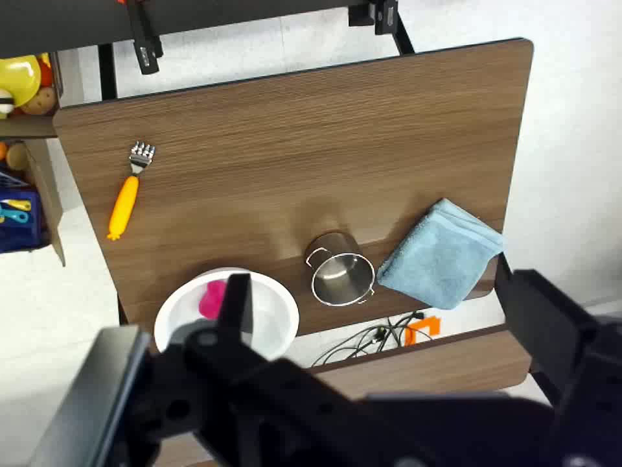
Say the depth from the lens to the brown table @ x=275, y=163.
Its depth is about 67.4 cm.

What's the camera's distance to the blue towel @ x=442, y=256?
About 81.3 cm from the camera.

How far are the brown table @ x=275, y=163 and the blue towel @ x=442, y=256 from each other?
33.8 cm

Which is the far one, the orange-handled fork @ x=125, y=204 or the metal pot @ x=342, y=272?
The metal pot, I'd say.

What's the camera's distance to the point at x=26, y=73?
The point at x=26, y=73 sits about 79.4 cm away.

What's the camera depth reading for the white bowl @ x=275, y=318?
76.8 cm from the camera.

